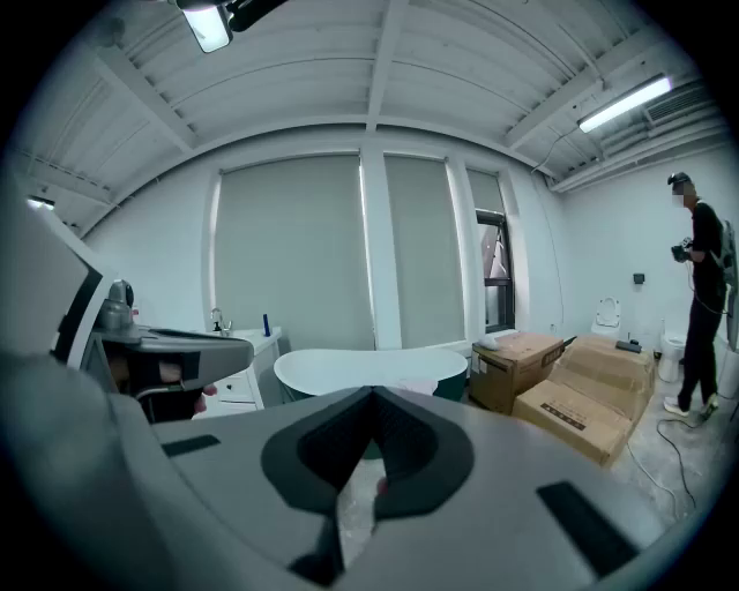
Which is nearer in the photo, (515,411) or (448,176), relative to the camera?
(515,411)

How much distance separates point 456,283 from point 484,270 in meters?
0.620

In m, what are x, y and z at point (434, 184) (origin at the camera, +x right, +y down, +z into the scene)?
(0.692, -1.290, 1.655)

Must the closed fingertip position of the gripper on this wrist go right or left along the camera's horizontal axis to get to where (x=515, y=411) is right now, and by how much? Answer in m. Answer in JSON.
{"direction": "right", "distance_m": 0.765}

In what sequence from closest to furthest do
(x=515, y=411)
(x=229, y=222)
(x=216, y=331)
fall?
(x=515, y=411), (x=216, y=331), (x=229, y=222)

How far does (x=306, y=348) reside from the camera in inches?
60.72

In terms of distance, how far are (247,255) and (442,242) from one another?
194.6cm

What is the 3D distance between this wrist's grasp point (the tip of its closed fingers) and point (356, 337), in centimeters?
153.1

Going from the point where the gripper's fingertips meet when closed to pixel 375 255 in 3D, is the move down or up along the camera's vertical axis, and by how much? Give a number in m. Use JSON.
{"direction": "up", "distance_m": 0.439}

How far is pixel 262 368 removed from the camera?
1013 mm

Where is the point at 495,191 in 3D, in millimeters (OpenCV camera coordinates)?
(1631, -1448, 1787)

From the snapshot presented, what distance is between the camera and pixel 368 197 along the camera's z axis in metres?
1.436

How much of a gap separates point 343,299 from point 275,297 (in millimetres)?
635

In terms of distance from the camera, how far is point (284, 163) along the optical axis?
4.687 ft

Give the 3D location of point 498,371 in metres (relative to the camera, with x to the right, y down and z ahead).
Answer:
(0.898, 0.499, 1.035)

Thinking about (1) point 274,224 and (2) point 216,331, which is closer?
(2) point 216,331

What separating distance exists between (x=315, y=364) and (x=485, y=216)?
2.461 metres

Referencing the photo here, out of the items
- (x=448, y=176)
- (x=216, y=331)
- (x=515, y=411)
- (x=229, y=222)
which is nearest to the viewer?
(x=515, y=411)

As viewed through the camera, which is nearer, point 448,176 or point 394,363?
point 394,363

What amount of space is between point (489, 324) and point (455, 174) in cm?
188.4

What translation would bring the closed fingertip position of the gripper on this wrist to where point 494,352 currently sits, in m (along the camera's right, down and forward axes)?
(0.931, 0.336, 1.023)

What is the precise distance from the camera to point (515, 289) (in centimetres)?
186.9

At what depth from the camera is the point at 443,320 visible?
173.3 centimetres

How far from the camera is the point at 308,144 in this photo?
133.2 centimetres

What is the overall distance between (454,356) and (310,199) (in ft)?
6.221

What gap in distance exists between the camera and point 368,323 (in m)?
1.615

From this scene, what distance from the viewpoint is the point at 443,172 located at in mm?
1665
